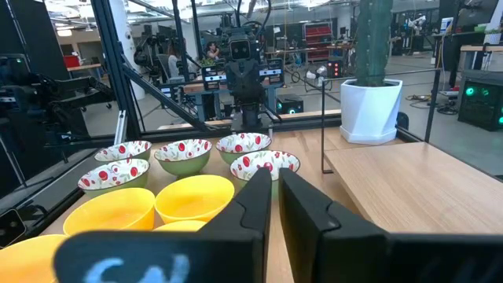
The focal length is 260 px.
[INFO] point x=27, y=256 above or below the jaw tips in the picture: below
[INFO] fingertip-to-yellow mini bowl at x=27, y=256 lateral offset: left: 30 cm
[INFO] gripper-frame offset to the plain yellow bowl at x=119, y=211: left: 24 cm / down: 21 cm / forward: 27 cm
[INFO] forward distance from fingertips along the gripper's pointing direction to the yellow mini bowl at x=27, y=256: 15 cm
